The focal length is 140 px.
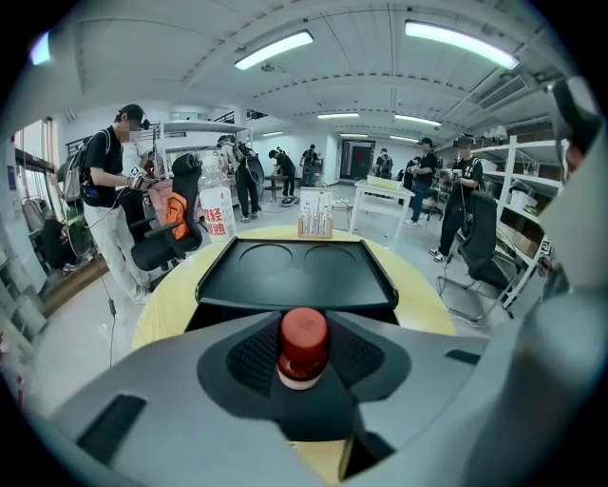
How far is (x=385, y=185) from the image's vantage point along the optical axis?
4.334ft

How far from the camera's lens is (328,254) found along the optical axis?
232 mm

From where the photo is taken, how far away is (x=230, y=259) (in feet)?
0.685

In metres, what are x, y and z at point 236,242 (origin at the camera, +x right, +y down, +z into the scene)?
(-0.123, -0.002, 0.248)

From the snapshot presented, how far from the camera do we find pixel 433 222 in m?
2.807

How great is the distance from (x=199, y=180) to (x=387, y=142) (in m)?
6.931

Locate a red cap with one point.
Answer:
(303, 335)

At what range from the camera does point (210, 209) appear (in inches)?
9.99

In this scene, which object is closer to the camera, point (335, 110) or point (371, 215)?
point (371, 215)

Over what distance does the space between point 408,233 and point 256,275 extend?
9.103 feet

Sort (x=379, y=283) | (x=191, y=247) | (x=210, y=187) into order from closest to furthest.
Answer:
(x=379, y=283)
(x=210, y=187)
(x=191, y=247)

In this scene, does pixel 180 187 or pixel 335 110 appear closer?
pixel 180 187

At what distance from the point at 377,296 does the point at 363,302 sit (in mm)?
23

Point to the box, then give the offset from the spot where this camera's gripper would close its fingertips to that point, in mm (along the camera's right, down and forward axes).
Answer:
(294, 277), offset (-19, -7, 78)

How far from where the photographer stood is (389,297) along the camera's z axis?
0.516 feet

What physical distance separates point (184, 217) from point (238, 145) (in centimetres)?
164.2

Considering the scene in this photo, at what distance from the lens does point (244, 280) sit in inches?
6.98

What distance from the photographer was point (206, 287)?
0.156 m

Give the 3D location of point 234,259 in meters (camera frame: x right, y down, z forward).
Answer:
(-0.108, 0.025, 0.210)
